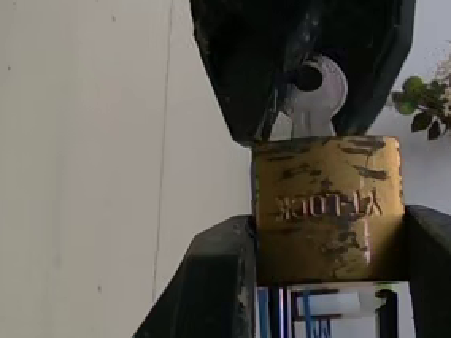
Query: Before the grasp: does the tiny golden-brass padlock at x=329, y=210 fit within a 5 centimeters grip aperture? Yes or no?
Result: Yes.
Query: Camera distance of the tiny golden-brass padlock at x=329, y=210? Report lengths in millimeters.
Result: 97 millimeters.
